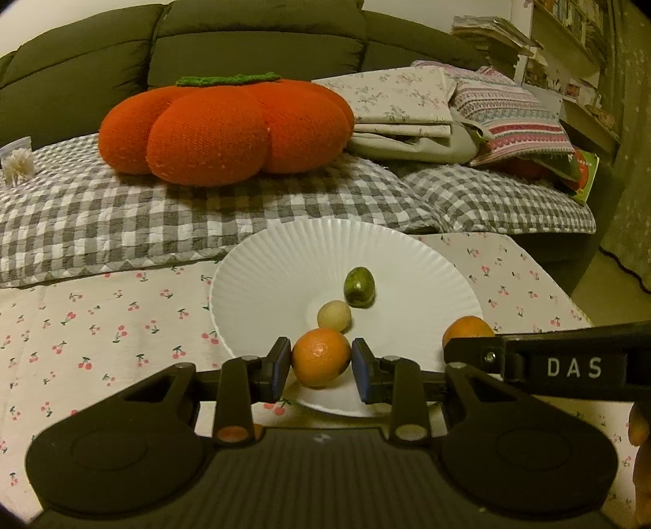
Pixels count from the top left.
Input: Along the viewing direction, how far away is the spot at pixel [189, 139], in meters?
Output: 0.245
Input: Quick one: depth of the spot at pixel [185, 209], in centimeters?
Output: 28.9
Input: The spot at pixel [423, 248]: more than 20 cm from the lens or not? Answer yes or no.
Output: Yes.
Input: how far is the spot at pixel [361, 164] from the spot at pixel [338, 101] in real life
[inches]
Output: 4.4
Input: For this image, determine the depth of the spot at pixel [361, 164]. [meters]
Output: 0.450
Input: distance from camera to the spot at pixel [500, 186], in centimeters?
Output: 46.3
